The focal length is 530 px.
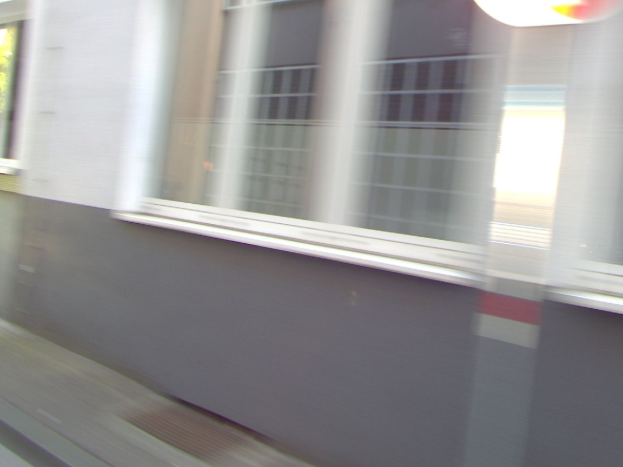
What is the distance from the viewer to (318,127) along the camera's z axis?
7832mm

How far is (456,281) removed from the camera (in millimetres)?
2525

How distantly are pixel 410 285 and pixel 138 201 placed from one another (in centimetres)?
254

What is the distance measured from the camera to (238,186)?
12.2 ft

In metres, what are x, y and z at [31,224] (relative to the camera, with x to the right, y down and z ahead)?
(-2.49, -0.08, 5.10)

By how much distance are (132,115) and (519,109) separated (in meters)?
2.96

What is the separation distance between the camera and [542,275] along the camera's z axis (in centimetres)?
232

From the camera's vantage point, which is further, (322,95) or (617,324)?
(322,95)

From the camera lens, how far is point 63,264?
4.66 metres

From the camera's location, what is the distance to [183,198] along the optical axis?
413 centimetres

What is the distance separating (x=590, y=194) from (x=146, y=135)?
3305 millimetres

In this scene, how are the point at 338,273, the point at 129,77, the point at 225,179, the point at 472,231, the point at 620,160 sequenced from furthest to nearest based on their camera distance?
the point at 129,77 → the point at 225,179 → the point at 338,273 → the point at 472,231 → the point at 620,160

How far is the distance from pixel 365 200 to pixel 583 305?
135cm

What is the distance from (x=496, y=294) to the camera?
2.41 m

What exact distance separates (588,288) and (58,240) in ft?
13.6

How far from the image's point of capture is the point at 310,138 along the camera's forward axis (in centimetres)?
770

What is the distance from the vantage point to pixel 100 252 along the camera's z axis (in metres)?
4.35

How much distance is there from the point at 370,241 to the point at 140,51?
2422 millimetres

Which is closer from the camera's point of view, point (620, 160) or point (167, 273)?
point (620, 160)

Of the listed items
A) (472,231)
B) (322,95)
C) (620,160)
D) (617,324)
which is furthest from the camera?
(322,95)

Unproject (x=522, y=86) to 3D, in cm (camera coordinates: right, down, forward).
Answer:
(99, -67, 240)

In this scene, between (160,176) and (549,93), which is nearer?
(549,93)

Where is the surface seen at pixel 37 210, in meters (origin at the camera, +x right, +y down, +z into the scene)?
(-2.39, -0.20, 4.98)
